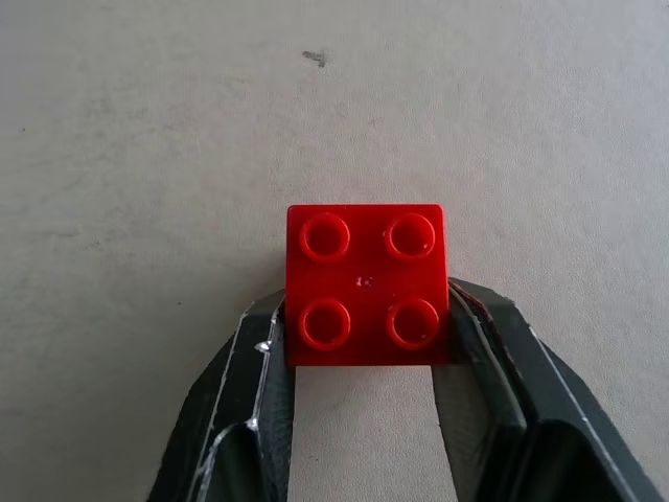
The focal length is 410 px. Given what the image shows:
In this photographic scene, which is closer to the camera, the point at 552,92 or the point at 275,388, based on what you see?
the point at 275,388

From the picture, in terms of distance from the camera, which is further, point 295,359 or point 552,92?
point 552,92

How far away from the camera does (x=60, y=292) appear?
0.105 meters

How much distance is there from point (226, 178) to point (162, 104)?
0.103ft

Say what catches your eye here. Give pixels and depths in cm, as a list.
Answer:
- red cube [366, 282]: 7.9 cm

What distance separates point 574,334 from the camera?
103mm

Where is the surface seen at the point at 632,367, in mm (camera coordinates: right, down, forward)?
(75, 28, 101)

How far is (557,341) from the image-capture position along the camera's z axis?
4.04 inches

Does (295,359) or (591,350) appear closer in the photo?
(295,359)

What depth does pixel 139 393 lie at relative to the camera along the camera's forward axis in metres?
0.096

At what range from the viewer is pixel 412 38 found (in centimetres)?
12.7

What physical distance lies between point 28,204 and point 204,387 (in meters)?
0.085

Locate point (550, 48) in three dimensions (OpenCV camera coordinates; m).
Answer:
(0.069, -0.064, 0.127)

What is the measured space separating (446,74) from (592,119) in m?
0.045

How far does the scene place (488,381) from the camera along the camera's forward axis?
61mm

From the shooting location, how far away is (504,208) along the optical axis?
112 mm

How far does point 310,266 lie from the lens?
0.080 metres

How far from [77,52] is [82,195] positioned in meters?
0.048
